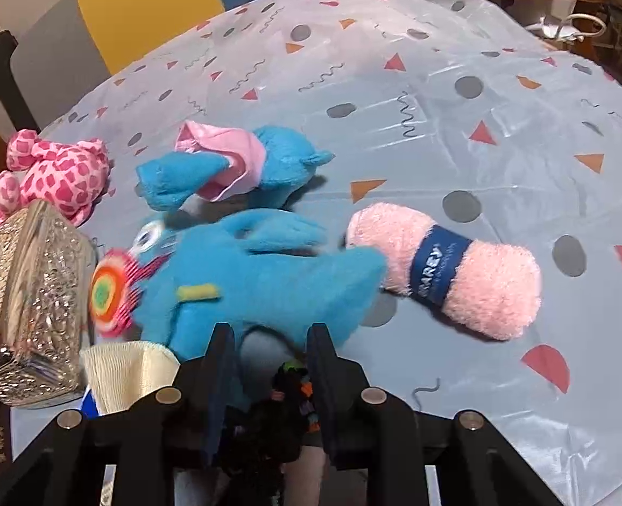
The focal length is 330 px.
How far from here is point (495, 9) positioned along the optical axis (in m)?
0.376

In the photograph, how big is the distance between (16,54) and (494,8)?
130.2cm

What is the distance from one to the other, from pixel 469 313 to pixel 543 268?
7.7cm

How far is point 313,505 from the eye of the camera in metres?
0.143

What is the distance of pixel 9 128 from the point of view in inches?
37.49

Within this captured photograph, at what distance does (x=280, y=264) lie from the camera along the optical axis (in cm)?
16.3

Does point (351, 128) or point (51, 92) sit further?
point (51, 92)

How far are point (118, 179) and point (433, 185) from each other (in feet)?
1.220

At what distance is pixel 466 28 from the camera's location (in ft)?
1.220

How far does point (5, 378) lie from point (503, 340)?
1.120 feet

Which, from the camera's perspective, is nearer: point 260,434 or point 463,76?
point 260,434

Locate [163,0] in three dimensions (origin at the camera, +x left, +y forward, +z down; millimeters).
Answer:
(350, 592, -641)

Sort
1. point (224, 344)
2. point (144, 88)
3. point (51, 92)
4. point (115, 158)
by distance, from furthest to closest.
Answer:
point (51, 92), point (144, 88), point (115, 158), point (224, 344)

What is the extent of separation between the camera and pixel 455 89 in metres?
0.274

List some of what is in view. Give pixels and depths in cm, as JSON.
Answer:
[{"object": "shiny silver tissue box", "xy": [19, 315], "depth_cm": 16.0}, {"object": "pink yarn skein", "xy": [449, 270], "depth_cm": 16.8}, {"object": "patterned grey tablecloth", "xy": [465, 110], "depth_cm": 26.5}, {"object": "blue plush toy", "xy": [255, 277], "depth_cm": 16.0}, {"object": "pink spotted plush", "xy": [61, 175], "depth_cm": 28.4}]

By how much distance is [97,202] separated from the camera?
1.150ft

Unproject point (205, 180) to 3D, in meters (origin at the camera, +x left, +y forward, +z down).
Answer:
(0.062, 0.186, -0.043)

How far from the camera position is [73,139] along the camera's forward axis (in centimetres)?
50.0
